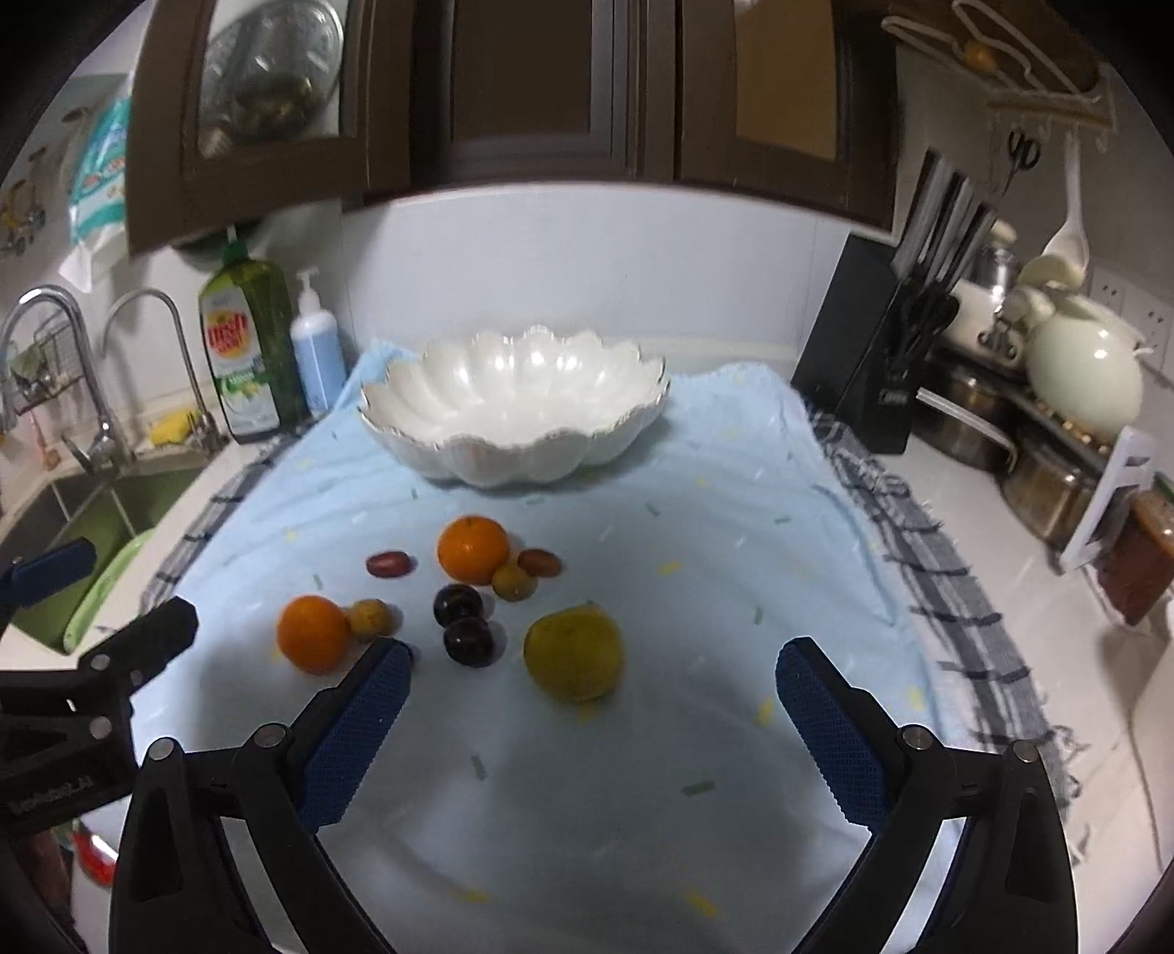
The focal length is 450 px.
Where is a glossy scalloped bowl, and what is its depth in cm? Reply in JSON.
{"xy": [513, 411], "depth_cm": 46.1}
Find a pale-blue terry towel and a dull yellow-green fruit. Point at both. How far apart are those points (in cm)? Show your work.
Pale-blue terry towel: pixel (732, 588), depth ~ 27.2 cm
Dull yellow-green fruit: pixel (573, 652), depth ~ 19.4 cm
Difference across the image ~ 9.7 cm
Depth difference = 27.2 - 19.4 = 7.8 cm
Straight-line distance = sqrt(difference across the image**2 + depth difference**2) = sqrt(9.7**2 + 7.8**2) = 12.4 cm
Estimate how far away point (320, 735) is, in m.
0.065
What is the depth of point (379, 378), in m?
0.497
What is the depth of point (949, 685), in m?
0.197
